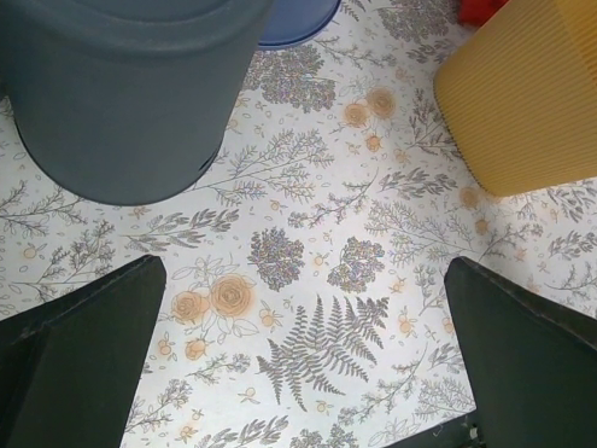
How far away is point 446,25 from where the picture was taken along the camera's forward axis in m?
0.62

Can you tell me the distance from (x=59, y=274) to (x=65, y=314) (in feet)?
1.14

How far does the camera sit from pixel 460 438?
527 mm

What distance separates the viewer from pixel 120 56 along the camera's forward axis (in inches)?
8.76

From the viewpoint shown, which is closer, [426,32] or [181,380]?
[181,380]

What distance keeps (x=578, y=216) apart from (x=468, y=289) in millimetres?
618

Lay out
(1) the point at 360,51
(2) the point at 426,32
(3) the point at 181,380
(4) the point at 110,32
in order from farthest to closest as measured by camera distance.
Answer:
(2) the point at 426,32 → (1) the point at 360,51 → (3) the point at 181,380 → (4) the point at 110,32

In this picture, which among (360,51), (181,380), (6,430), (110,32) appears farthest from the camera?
(360,51)

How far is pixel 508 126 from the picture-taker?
48.1 cm

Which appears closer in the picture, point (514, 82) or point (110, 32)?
point (110, 32)

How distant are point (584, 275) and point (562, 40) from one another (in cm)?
36.1

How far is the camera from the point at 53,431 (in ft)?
0.29

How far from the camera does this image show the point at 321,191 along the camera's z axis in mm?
509

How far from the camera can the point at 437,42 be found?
61.1 centimetres

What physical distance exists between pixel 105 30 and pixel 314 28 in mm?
364

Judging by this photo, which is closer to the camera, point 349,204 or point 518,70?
point 518,70

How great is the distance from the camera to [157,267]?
14.8cm

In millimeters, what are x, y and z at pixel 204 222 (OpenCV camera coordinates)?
(-91, -2, 459)

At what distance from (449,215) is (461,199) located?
30 mm

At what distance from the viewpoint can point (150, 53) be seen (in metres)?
0.22

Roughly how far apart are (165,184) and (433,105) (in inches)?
14.03

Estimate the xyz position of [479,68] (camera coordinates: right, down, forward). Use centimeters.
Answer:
(19.7, -16.9, 49.5)

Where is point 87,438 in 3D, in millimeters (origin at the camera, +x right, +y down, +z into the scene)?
(-45, 46, 103)
